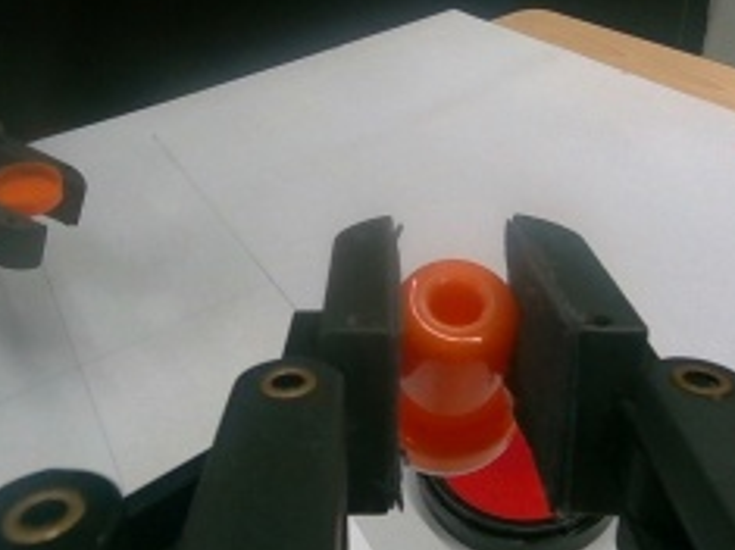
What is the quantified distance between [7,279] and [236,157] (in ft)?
0.482

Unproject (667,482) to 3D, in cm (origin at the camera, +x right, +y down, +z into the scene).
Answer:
(2.7, 1.9, 6.2)

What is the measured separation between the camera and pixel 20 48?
593mm

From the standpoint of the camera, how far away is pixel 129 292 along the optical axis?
33.4 centimetres

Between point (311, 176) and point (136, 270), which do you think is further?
point (311, 176)

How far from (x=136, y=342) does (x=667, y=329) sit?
0.226 meters

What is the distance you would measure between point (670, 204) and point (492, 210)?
0.090m

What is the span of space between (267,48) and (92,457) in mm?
576

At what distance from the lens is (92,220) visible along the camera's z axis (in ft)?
1.275

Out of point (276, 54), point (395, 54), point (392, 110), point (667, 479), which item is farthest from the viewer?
point (276, 54)

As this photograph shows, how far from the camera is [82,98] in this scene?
24.94 inches

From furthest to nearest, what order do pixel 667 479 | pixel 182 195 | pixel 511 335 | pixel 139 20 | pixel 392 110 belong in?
pixel 139 20 → pixel 392 110 → pixel 182 195 → pixel 511 335 → pixel 667 479

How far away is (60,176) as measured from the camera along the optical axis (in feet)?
0.877

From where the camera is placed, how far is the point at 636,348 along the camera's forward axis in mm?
73

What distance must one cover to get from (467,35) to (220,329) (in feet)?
1.164

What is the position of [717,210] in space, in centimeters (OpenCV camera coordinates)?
(17.4, -3.2, 32.8)

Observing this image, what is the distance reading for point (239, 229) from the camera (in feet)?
1.196

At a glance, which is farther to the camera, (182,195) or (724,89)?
(724,89)

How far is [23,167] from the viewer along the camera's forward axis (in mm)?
265

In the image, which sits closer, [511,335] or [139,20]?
[511,335]

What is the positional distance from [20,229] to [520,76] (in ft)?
1.148

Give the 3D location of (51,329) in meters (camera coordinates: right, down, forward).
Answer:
(-0.145, 0.025, 0.319)

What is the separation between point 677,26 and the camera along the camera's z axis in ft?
4.433
